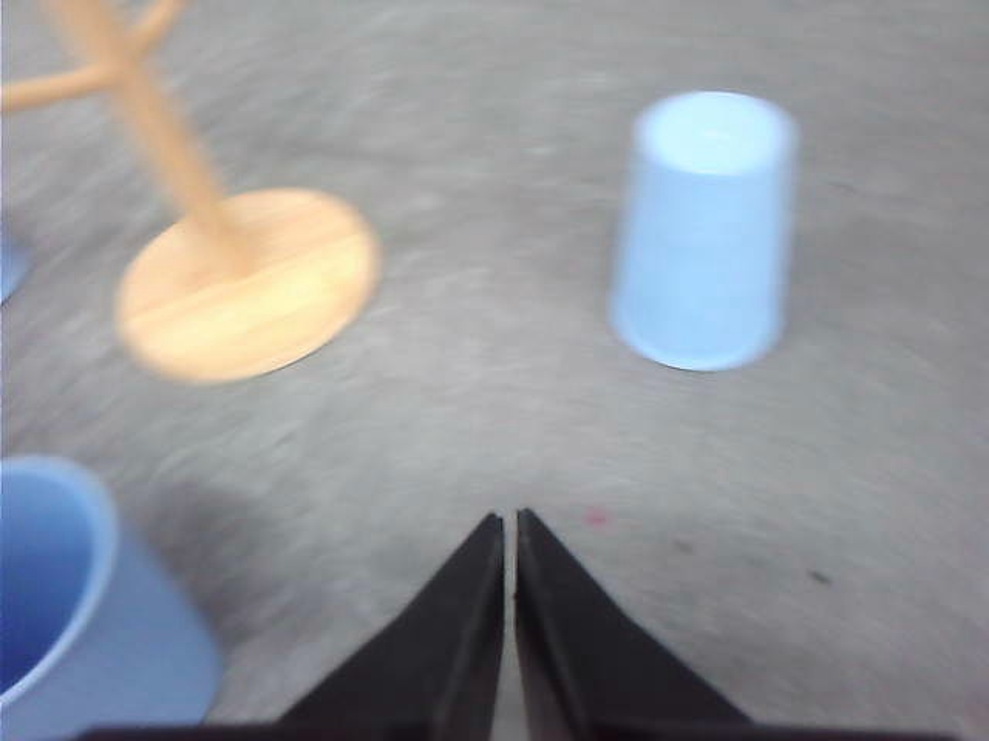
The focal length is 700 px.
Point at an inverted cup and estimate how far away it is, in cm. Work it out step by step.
Location: (706, 230)
Edges: (689, 370), (720, 91)
Apparent size = √((720 − 689)² + (370 − 91)²) = 281 px
Real size ≈ 12.8 cm
Depth = focal length × real size ÷ apparent size = 700 × 12.8 ÷ 281 = 31.9 cm
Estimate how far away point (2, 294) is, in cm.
44.2
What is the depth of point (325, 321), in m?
0.39
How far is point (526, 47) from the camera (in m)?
0.56
